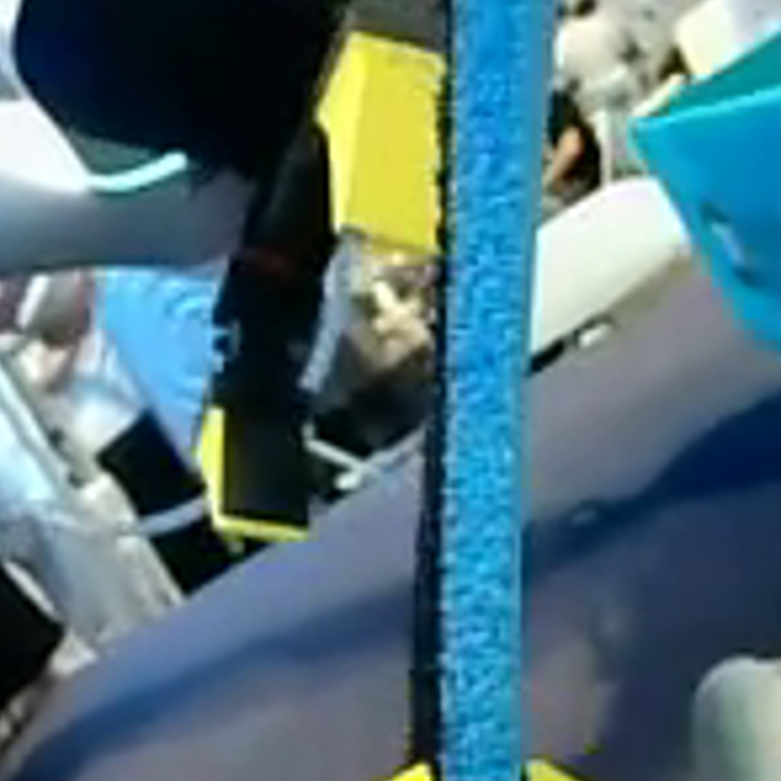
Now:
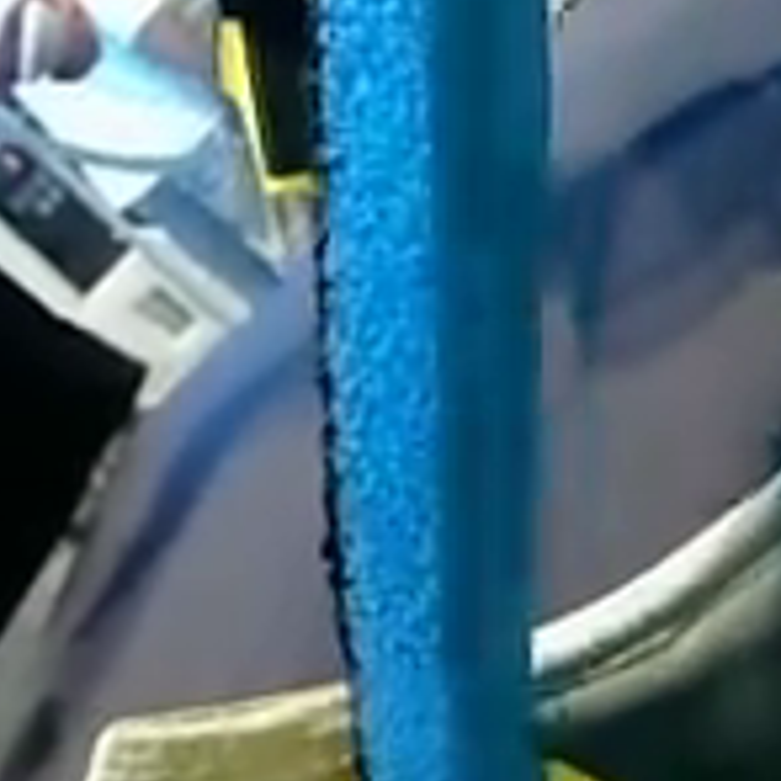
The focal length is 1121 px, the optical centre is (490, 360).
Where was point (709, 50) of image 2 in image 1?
[647, 448]
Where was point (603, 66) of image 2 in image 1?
[548, 442]
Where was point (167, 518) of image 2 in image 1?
[69, 778]
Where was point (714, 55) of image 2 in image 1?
[650, 454]
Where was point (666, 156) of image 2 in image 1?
[591, 543]
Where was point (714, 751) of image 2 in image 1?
out of view
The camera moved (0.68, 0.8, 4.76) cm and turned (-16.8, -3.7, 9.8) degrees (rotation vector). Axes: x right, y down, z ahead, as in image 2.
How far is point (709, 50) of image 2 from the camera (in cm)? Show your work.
In image 1: (647, 448)
Lens distortion: too large to triangulate
Depth by eye ≈ 51.0 cm
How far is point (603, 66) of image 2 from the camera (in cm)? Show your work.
In image 1: (548, 442)
Lens distortion: too large to triangulate
Depth by eye ≈ 62.5 cm
